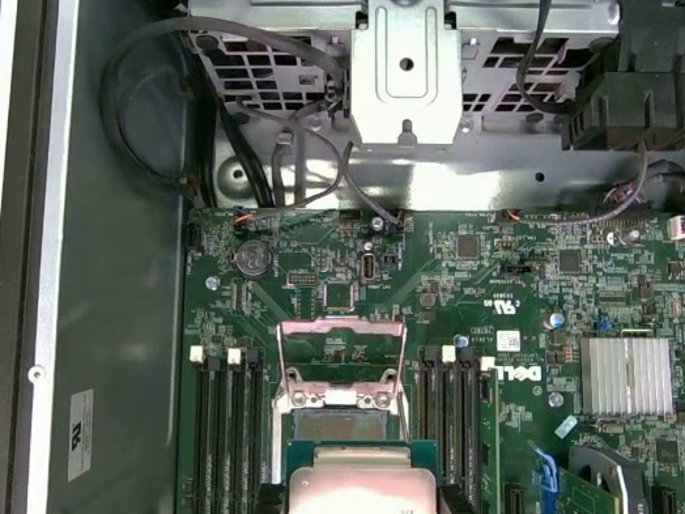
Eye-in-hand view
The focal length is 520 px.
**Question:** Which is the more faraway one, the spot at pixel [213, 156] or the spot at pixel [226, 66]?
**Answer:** The spot at pixel [213, 156].

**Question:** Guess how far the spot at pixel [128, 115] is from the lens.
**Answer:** Approx. 8.5 inches.

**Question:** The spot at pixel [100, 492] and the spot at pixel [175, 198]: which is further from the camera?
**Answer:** The spot at pixel [175, 198].

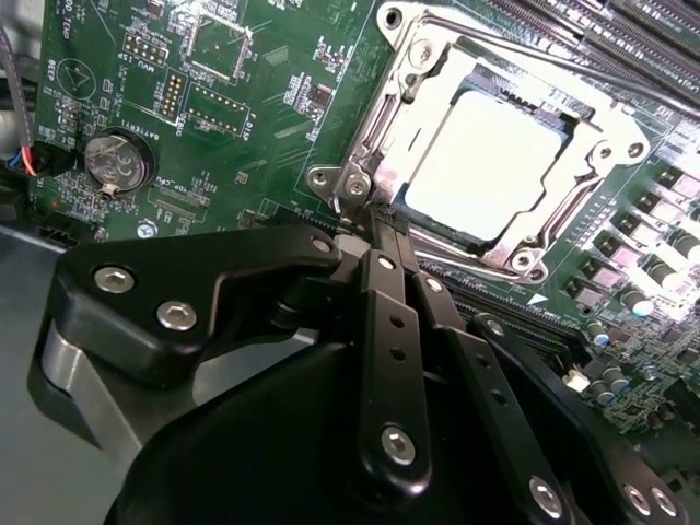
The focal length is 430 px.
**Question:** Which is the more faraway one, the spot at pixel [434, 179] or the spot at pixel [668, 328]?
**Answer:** The spot at pixel [668, 328].

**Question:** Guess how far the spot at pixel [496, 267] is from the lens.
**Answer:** Approx. 6.5 inches.

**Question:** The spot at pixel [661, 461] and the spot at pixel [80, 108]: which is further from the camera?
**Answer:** The spot at pixel [661, 461].

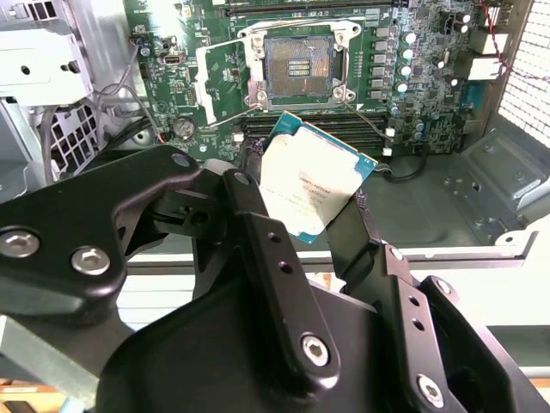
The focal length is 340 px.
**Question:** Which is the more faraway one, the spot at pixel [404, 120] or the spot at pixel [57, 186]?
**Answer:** The spot at pixel [404, 120].

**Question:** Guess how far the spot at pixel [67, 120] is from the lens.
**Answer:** Approx. 11.7 inches.

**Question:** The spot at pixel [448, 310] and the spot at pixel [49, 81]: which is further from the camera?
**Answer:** The spot at pixel [49, 81].

